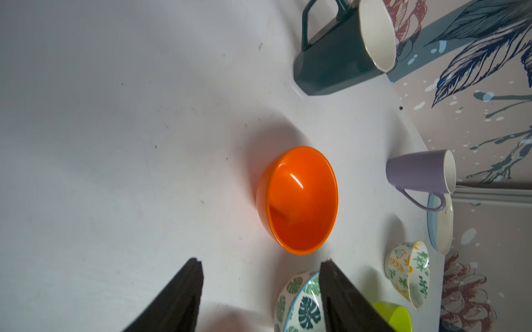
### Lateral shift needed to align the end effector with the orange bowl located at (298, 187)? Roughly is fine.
2 in to the right.

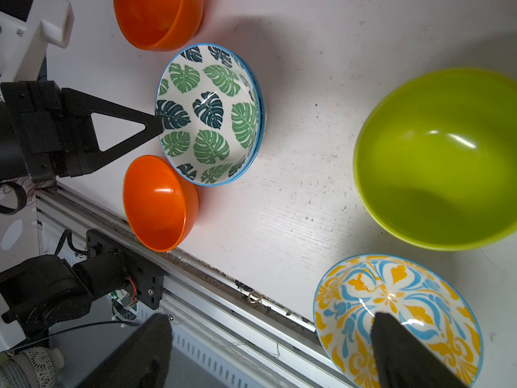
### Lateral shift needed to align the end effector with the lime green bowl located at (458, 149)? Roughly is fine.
6 in to the right.

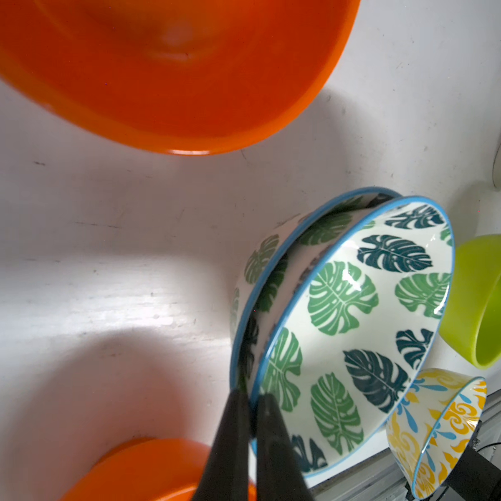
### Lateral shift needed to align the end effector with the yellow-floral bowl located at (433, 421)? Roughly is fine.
6 in to the right.

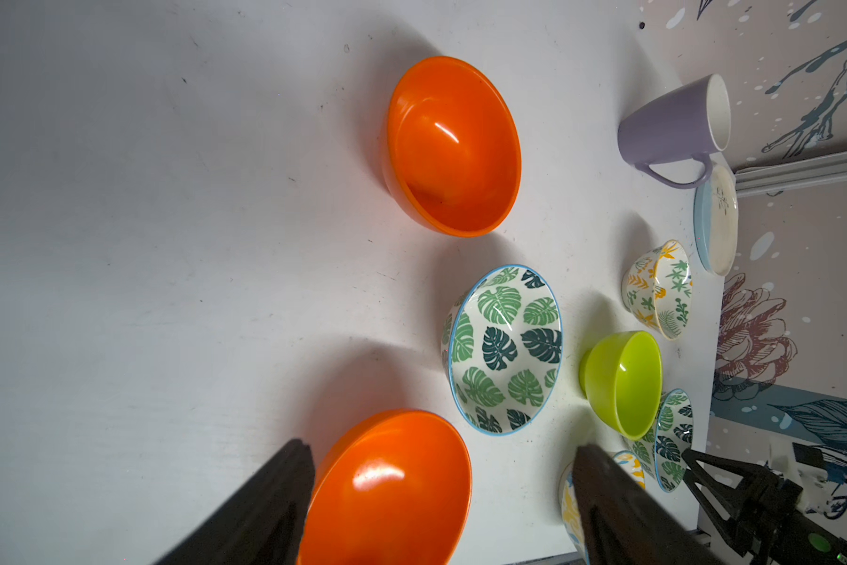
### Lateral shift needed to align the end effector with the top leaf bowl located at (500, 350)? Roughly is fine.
2 in to the right.

